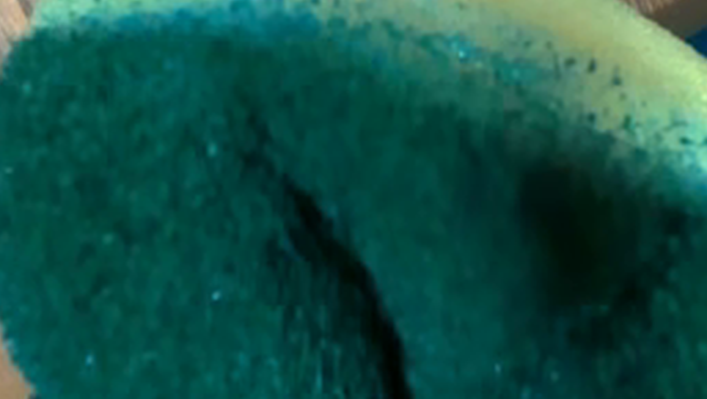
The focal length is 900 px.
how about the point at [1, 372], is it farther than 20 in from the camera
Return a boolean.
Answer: False
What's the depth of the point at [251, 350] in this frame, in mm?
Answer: ~64 mm
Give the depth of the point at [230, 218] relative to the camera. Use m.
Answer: ~0.063 m
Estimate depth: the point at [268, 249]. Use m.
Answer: ~0.063 m
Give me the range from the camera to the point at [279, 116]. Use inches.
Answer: ~2.4 in
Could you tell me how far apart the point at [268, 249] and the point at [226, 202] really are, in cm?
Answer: ~0.4 cm
